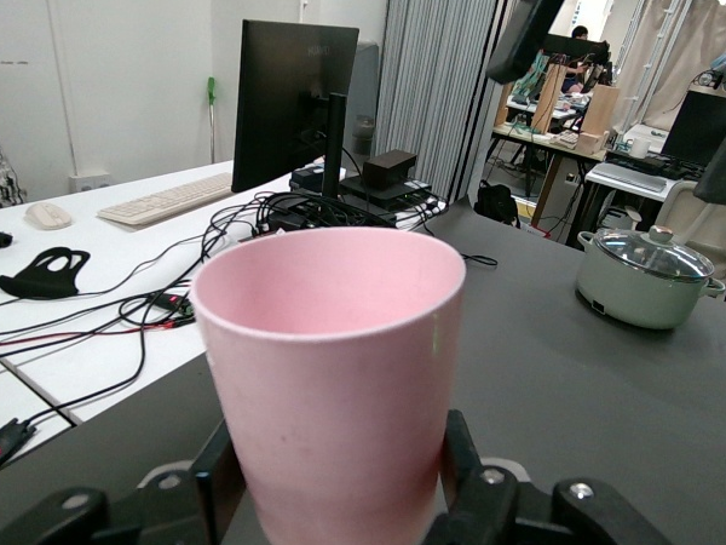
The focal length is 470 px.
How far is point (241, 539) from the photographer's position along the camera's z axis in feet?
1.610

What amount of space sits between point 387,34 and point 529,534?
9.107 feet

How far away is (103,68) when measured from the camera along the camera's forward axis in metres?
2.103

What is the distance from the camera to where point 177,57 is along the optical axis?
93.65 inches

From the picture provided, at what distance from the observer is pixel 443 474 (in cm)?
13.8

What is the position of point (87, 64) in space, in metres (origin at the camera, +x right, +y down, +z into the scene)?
(-1.189, -0.897, 2.048)

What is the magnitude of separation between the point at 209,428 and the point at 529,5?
57.4 centimetres

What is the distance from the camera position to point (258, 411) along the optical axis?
0.339ft

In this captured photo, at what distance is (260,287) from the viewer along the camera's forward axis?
145mm

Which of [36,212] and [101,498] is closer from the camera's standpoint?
[101,498]

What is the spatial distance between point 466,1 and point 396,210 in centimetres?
151.5

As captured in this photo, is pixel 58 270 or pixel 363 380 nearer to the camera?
pixel 363 380

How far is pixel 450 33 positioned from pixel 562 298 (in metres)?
1.799

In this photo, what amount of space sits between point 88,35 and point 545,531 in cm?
249.9

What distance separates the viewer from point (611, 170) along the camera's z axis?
2275 mm

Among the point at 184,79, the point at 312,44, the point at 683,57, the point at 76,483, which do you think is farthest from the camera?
the point at 683,57

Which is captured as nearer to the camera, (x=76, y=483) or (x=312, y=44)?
(x=76, y=483)

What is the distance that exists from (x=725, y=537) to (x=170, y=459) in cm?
69.0

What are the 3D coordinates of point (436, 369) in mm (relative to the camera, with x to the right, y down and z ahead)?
(17, 22, 105)

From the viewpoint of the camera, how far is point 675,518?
1.902 ft

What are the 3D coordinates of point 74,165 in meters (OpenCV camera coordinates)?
(-1.306, -0.485, 2.144)

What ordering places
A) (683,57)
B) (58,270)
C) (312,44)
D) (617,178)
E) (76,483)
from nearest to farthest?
(76,483) < (58,270) < (312,44) < (617,178) < (683,57)

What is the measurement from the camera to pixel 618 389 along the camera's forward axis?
0.792 m
